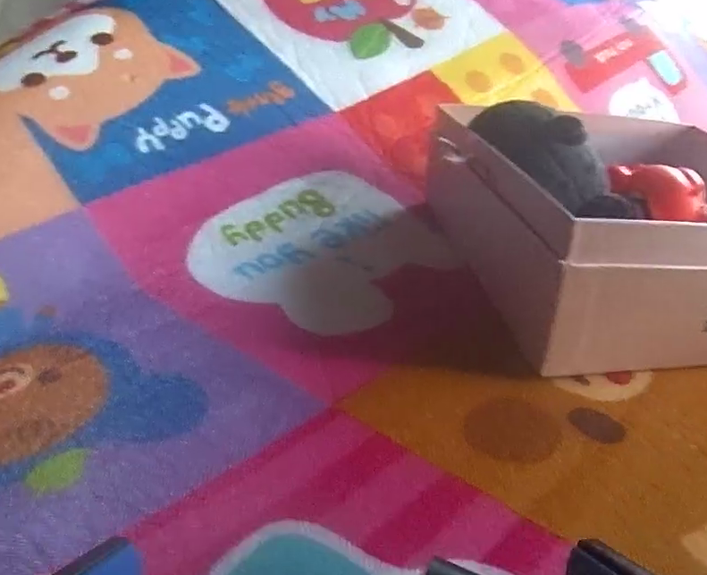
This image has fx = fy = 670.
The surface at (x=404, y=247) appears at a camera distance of 376 millimetres.
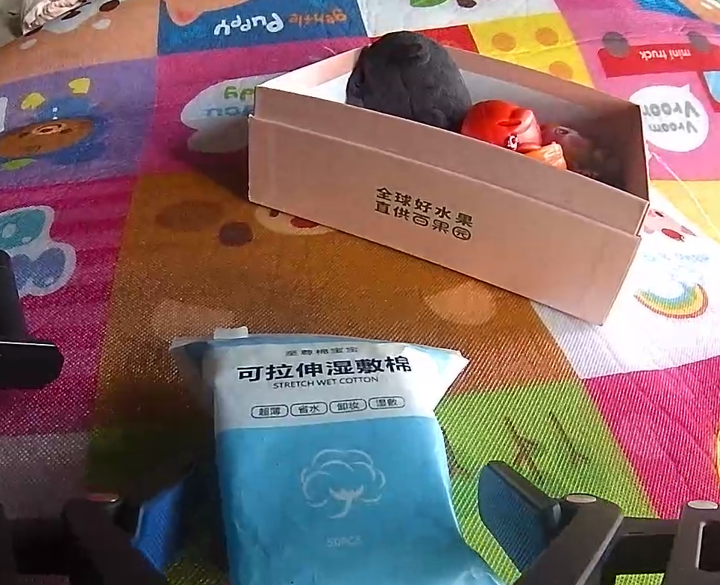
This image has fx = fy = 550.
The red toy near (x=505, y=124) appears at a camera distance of 302 millimetres.
